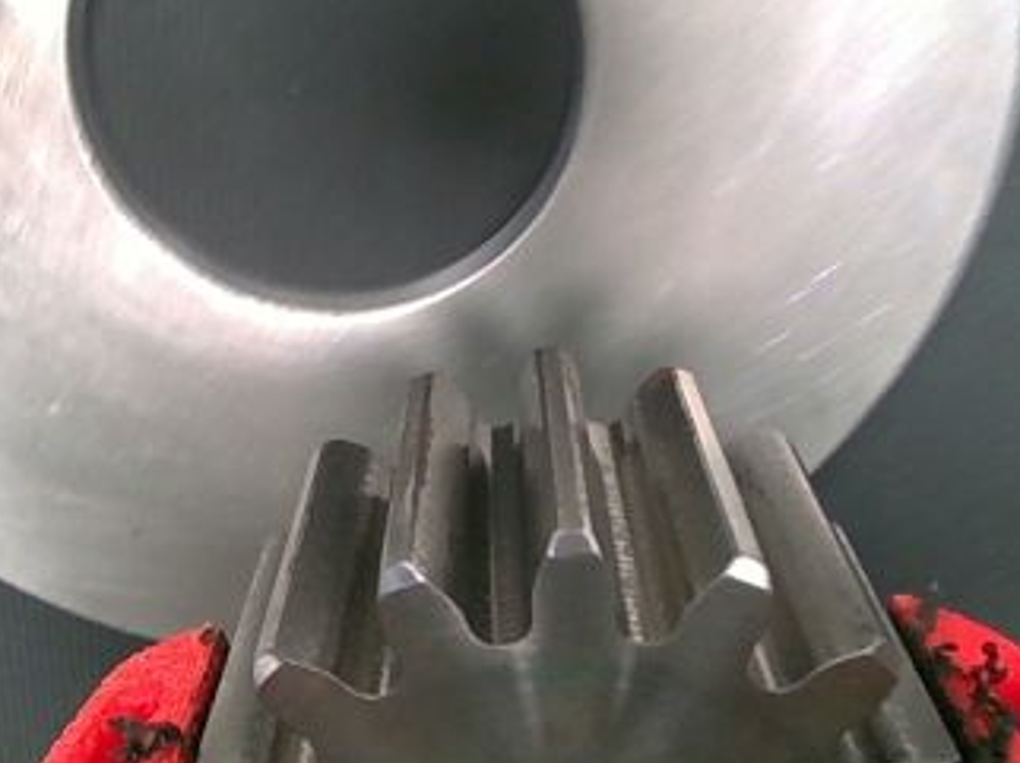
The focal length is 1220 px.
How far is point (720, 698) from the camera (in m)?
0.073
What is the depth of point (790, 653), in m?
0.075
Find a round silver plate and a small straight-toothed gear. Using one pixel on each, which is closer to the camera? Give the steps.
Round silver plate: at (61, 397), depth: about 12.8 cm
Small straight-toothed gear: at (574, 729), depth: about 7.4 cm
Comparison: 7.4 < 12.8
Closer: small straight-toothed gear
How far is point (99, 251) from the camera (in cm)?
12.3
